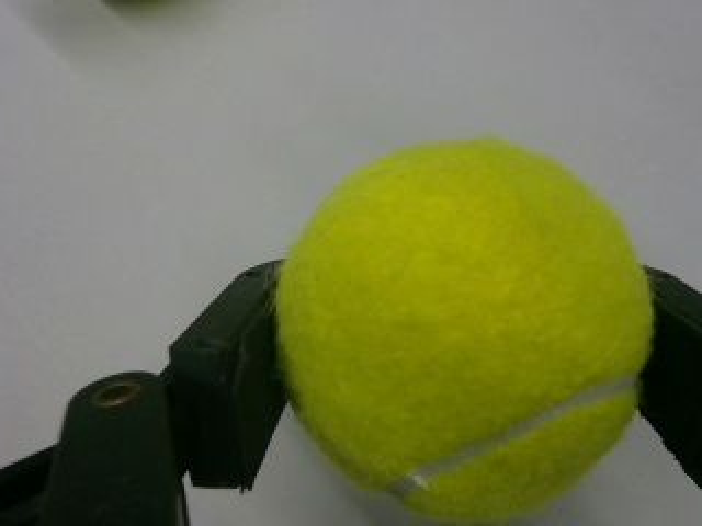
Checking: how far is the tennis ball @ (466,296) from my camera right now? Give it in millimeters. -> 68mm
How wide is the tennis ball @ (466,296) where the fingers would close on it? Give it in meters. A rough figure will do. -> 0.06m
